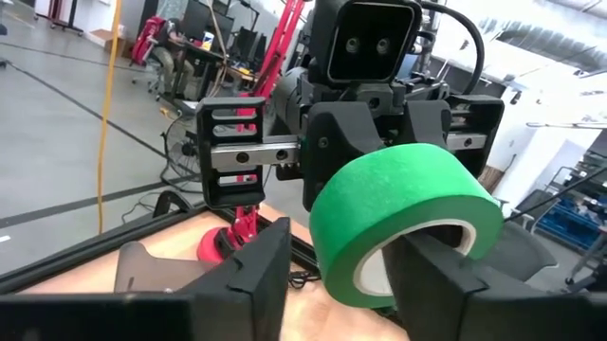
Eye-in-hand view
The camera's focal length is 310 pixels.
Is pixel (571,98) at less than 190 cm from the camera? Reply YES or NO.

NO

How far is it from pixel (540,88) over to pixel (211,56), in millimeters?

4762

